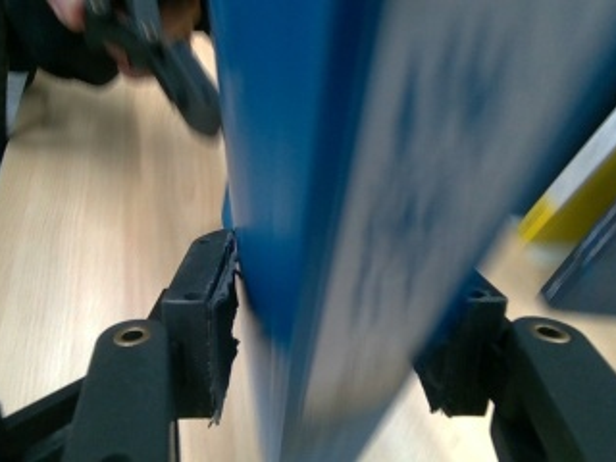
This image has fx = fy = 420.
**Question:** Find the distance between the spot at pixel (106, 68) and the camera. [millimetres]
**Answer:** 256 mm

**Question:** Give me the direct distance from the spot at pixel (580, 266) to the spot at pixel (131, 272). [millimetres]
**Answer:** 259 mm

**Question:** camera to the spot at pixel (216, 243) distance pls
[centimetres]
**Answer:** 9.4 cm

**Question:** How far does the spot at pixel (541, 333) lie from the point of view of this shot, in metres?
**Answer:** 0.075 m

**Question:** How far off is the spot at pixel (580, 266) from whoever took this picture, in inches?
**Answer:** 9.9 in

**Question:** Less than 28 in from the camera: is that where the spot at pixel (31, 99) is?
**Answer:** yes

